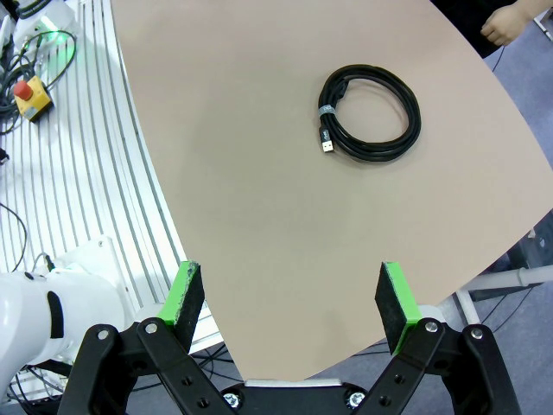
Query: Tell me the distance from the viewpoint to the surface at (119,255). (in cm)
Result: 49.3 cm.
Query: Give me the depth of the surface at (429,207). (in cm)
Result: 37.7 cm.
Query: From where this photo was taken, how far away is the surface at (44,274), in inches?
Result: 17.3 in.
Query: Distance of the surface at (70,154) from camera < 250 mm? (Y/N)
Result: N.
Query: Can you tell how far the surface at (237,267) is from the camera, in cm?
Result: 35.4 cm.
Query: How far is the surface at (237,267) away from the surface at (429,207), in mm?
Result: 257 mm.
